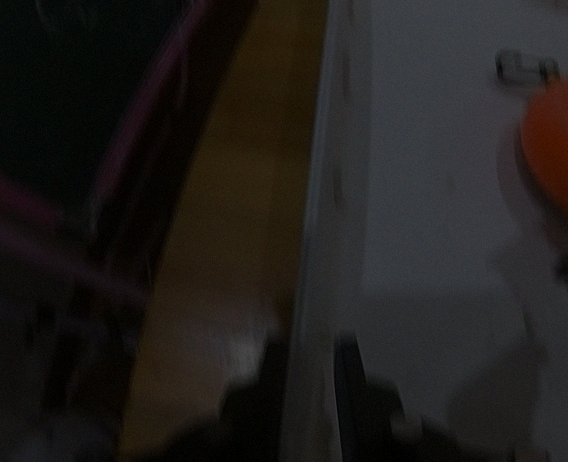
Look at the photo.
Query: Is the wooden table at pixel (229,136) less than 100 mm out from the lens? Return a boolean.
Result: false
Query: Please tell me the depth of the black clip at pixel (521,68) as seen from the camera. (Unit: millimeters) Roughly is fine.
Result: 190 mm
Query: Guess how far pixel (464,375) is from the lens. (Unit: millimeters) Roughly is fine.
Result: 149 mm
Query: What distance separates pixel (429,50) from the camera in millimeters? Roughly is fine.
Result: 204 mm
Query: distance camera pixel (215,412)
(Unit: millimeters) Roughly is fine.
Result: 158 mm
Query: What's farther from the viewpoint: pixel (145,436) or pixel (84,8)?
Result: pixel (84,8)
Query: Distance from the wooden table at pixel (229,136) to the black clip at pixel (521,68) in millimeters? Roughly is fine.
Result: 169 mm
